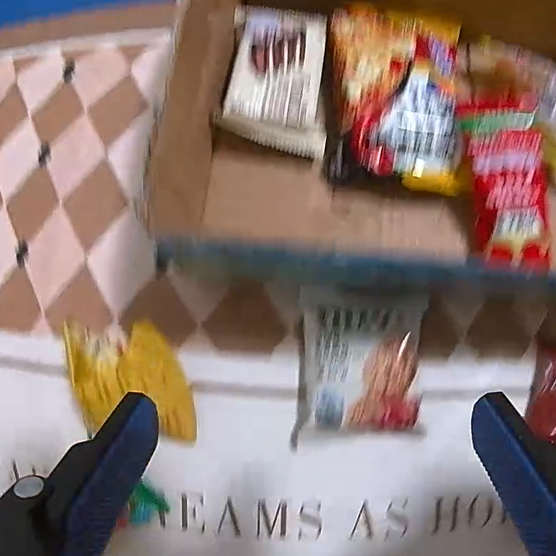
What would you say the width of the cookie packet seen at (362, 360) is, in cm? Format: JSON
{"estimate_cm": 7.0}
